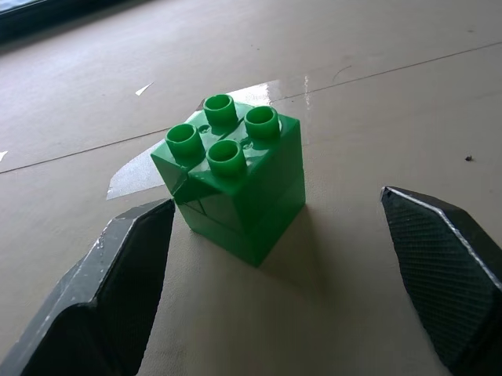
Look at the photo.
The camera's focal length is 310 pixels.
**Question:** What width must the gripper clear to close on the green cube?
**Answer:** 5.0 cm

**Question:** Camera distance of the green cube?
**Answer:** 7.6 cm

